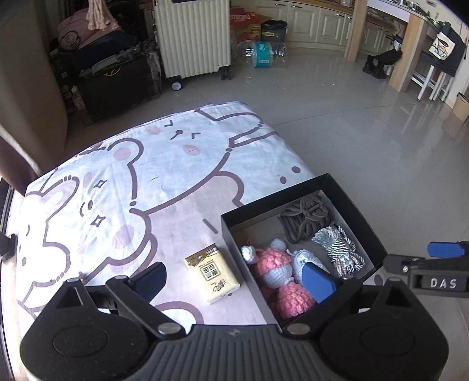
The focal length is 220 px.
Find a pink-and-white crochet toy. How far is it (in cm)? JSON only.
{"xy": [271, 263], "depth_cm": 27.8}
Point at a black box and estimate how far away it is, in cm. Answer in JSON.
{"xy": [254, 221], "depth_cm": 36.3}
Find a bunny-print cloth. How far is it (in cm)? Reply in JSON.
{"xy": [144, 197], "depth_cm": 40.4}
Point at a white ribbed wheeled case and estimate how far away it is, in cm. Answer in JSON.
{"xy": [193, 29], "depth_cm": 74.0}
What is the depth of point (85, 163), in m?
0.46
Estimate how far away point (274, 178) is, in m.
0.43
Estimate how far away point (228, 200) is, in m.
0.40
